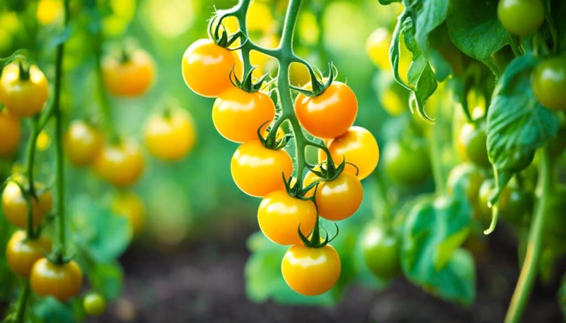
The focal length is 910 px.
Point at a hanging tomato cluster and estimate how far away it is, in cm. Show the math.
Location: (270, 146)
Opposite edges: (222, 15), (337, 277)
Size in the image = sqrt((337 - 222)**2 + (277 - 15)**2) = 286 px
Physical size ~ 12.5 cm
Depth = focal length * physical size / size in the image = 910 * 12.5 / 286 = 39.8 cm
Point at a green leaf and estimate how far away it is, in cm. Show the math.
Location: (517, 121)
Opposite edges: (499, 190), (525, 54)
Size in the image = sqrt((525 - 499)**2 + (190 - 54)**2) = 138 px
Physical size ~ 5.6 cm
Depth = focal length * physical size / size in the image = 910 * 5.6 / 138 = 36.9 cm
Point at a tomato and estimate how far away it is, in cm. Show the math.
Location: (242, 114)
Opposite edges: (212, 118), (274, 109)
Size in the image = sqrt((274 - 212)**2 + (118 - 109)**2) = 63 px
Physical size ~ 2.7 cm
Depth = focal length * physical size / size in the image = 910 * 2.7 / 63 = 39.0 cm
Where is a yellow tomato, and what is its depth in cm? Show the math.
Location: (310, 269)
Opposite edges: (281, 269), (341, 268)
Size in the image = sqrt((341 - 281)**2 + (269 - 268)**2) = 60 px
Physical size ~ 2.6 cm
Depth = focal length * physical size / size in the image = 910 * 2.6 / 60 = 39.4 cm
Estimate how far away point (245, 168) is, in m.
0.392
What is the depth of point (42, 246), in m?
0.536
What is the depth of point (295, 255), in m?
0.402
